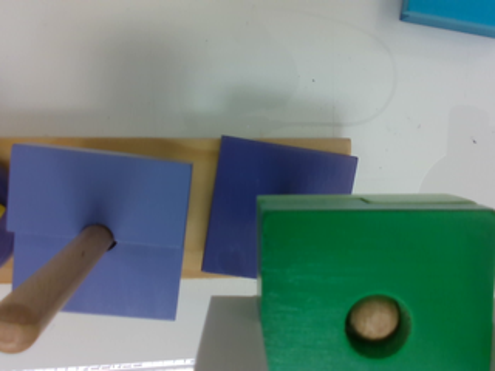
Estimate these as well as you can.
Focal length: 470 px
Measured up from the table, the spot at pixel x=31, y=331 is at 17.9 centimetres.
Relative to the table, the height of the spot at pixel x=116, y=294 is 7.8 centimetres.
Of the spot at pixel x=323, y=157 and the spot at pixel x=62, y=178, the spot at pixel x=62, y=178 is higher.
